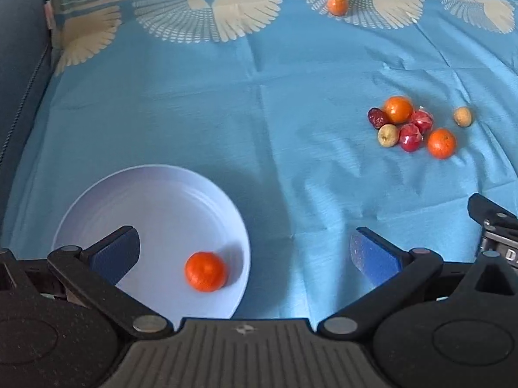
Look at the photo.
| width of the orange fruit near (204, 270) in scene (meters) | 0.037 |
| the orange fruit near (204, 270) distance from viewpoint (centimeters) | 26.3 |
